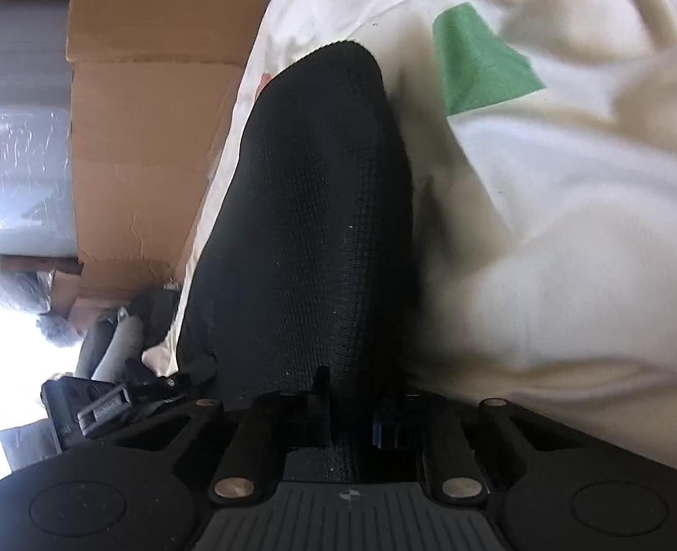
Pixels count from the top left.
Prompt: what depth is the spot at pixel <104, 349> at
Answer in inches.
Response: 31.1in

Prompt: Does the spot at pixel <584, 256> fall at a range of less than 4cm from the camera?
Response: No

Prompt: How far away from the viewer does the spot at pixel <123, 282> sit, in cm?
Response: 74.7cm

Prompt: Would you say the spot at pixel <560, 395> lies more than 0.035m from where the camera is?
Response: Yes

